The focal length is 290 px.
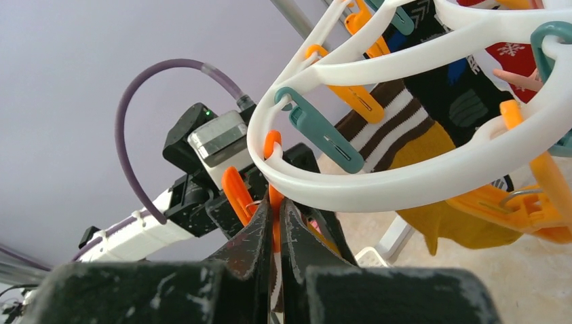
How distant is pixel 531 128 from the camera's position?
0.320ft

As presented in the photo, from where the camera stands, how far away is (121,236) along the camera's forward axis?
1.328ft

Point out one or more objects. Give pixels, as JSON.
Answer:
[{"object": "red snowflake sock", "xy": [509, 49]}, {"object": "hanger", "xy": [406, 181]}, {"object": "orange clip", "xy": [271, 145]}]

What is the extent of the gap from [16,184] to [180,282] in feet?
2.87

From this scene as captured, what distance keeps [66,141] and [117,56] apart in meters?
0.23

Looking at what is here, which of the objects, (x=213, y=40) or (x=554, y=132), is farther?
(x=213, y=40)

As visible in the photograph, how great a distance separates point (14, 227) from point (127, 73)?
1.510 ft

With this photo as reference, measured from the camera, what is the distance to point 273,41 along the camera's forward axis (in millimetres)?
769

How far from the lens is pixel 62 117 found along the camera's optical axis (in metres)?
0.65

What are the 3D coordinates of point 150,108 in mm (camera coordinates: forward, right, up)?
(713, -329, 131)

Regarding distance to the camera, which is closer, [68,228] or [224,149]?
[224,149]

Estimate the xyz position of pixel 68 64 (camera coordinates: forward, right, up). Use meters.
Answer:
(0.621, -0.465, 0.209)

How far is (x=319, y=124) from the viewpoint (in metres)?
0.18

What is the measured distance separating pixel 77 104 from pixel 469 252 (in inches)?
33.10

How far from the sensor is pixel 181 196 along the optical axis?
376 mm

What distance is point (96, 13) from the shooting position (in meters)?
0.61

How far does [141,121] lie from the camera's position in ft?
2.35

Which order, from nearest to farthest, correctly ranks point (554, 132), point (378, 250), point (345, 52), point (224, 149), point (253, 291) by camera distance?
point (253, 291), point (554, 132), point (345, 52), point (224, 149), point (378, 250)
